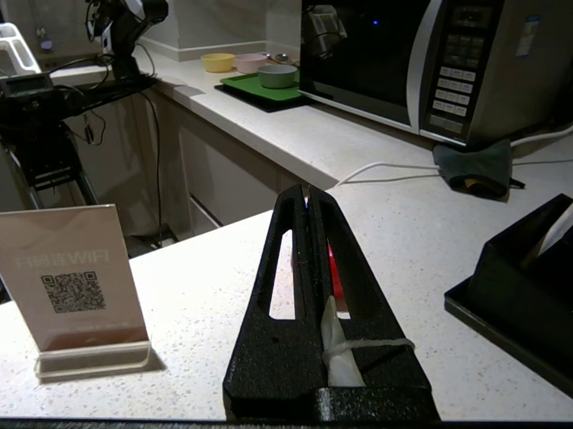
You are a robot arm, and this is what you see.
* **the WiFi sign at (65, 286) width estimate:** 10.0cm
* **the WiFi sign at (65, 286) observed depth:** 32.4cm
